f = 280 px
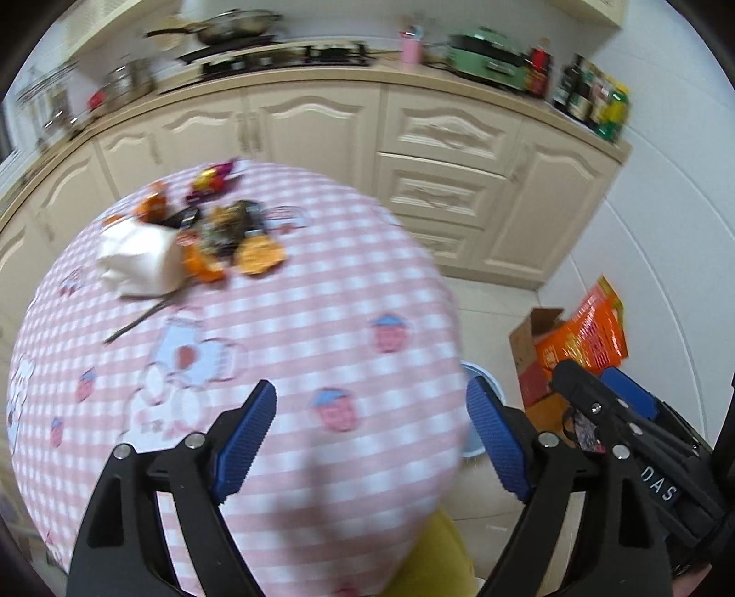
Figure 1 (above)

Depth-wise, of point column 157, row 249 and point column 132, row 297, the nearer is point column 157, row 249.
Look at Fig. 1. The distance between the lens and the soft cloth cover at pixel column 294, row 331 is 19.6 cm.
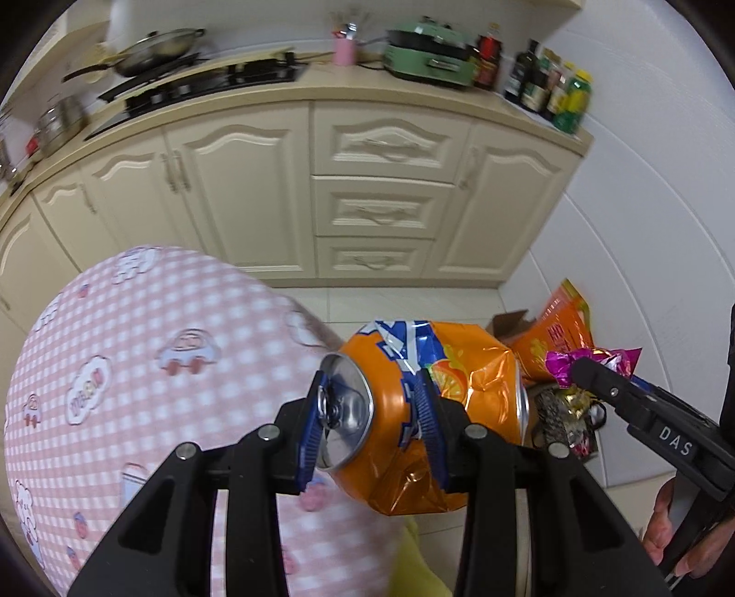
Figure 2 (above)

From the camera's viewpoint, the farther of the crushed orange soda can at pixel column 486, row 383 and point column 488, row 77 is point column 488, row 77.
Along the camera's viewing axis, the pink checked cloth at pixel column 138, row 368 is 20.2 cm out.
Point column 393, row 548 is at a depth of 15.7 cm.
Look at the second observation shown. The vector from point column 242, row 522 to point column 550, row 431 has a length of 83.7 cm.
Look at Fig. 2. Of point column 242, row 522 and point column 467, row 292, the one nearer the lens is point column 242, row 522.
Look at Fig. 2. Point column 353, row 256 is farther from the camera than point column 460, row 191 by 22.0 cm.
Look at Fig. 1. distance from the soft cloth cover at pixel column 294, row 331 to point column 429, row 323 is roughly 9.8 cm
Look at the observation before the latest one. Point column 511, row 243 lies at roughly 97.1 cm from the camera.
